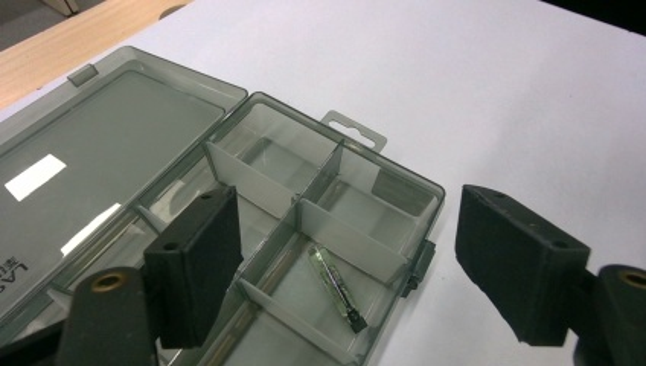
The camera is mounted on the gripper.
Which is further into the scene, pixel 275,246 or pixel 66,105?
pixel 66,105
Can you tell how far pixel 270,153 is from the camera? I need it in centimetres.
23.1
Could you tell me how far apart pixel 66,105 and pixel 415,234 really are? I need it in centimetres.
25.8
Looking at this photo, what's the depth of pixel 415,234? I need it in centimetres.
20.3
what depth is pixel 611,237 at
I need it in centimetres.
21.6
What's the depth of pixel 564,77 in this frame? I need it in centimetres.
29.5
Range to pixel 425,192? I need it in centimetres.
18.6
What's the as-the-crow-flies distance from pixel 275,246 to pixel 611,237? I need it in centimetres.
21.9
